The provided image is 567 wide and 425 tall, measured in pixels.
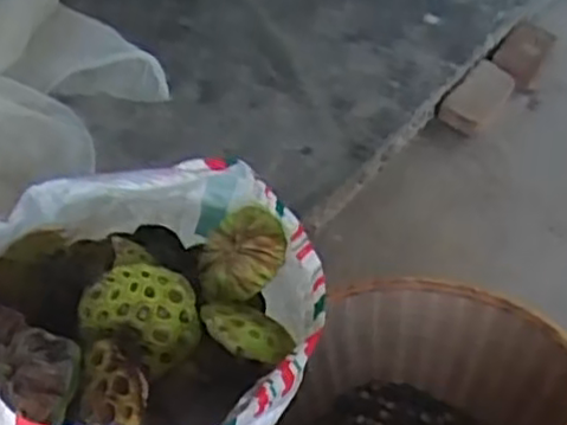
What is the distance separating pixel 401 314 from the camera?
49.50 inches

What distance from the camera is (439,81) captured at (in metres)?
1.986

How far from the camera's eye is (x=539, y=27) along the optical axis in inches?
85.21

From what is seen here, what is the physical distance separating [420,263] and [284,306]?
1029mm

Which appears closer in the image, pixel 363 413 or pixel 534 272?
pixel 363 413

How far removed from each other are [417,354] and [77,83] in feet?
3.782

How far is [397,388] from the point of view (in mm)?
1341

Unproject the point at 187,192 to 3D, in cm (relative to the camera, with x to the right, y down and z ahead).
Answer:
(-10.4, -2.2, 84.9)

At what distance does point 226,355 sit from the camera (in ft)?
2.413

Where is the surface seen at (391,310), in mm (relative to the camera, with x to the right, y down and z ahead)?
(172, 157, 1257)

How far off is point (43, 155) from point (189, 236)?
821mm

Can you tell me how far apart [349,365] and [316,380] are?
63 mm

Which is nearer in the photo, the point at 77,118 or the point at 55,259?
the point at 55,259

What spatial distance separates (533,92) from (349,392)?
3.511 feet

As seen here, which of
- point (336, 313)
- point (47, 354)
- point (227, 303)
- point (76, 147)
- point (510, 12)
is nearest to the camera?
point (47, 354)

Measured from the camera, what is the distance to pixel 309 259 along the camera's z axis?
0.742 m

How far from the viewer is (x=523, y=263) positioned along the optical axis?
5.759ft

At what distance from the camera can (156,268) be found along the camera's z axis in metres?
0.740

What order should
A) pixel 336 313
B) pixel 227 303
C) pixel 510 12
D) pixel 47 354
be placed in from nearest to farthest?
pixel 47 354, pixel 227 303, pixel 336 313, pixel 510 12

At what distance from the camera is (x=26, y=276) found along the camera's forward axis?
0.821m

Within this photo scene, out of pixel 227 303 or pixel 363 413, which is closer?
pixel 227 303

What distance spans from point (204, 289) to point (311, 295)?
115 mm

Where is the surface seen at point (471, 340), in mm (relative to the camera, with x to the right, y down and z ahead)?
(301, 204, 1257)
